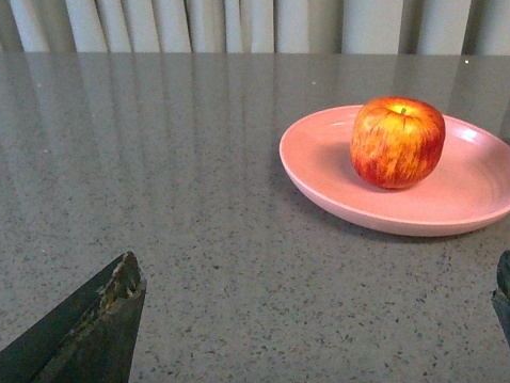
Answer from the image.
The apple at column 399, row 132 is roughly 0.065 m across.
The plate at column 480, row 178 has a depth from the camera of 0.351 m.
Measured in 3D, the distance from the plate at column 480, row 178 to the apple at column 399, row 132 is 0.102 m.
